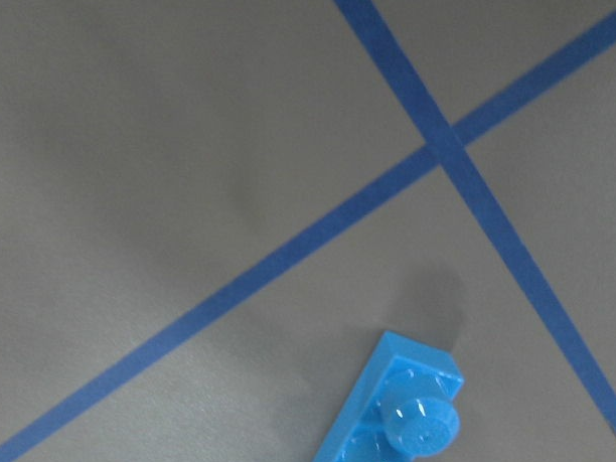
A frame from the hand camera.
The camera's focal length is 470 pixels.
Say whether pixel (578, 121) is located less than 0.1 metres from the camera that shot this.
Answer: No
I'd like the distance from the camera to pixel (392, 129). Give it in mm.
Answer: Close to 175 millimetres.
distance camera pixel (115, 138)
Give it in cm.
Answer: Depth: 17.5 centimetres.
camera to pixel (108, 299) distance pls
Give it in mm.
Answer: It's 193 millimetres away.
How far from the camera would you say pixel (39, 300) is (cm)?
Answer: Roughly 19.3 centimetres.
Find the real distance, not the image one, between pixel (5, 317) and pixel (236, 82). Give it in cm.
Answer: Best guess: 13.7 centimetres.
